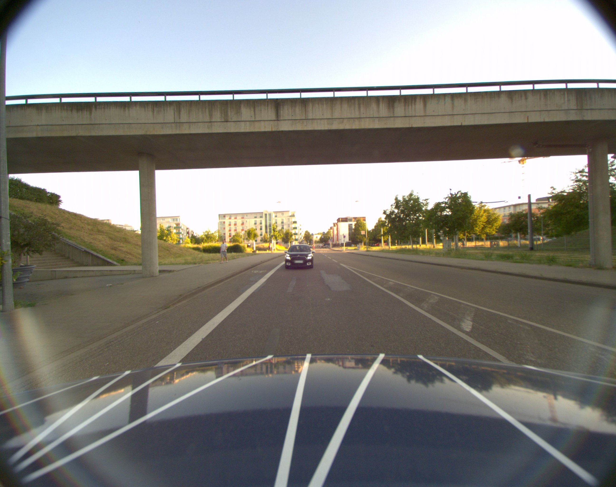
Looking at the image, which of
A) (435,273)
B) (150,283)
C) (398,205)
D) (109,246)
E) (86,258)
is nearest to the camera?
(150,283)

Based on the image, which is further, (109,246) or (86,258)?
(109,246)

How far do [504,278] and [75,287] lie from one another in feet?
59.6

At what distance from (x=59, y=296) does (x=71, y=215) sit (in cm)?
1963

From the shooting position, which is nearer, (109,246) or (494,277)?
(494,277)

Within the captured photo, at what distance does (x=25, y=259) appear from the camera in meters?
8.69

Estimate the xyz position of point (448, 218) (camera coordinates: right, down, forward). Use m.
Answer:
(12.66, -2.51, 19.69)

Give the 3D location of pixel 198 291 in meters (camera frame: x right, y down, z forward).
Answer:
(-3.74, 1.52, 7.30)

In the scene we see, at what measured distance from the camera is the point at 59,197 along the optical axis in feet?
67.6

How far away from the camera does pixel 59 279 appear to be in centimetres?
1124

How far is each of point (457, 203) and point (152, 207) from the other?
76.6 ft

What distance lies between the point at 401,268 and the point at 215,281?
10504 mm

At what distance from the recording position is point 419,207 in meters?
26.0

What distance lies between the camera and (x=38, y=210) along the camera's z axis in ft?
56.5

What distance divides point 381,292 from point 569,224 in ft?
101

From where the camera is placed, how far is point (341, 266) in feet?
48.1

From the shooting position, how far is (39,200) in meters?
18.9

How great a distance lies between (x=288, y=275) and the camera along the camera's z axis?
1122 cm

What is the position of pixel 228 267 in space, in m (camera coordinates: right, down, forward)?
(-5.17, 1.40, 13.84)

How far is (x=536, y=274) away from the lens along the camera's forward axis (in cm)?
966

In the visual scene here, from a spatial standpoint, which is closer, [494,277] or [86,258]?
[494,277]

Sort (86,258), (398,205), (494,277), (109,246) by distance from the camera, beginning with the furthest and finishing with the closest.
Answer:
1. (398,205)
2. (109,246)
3. (86,258)
4. (494,277)

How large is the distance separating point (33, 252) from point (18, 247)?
0.39 m
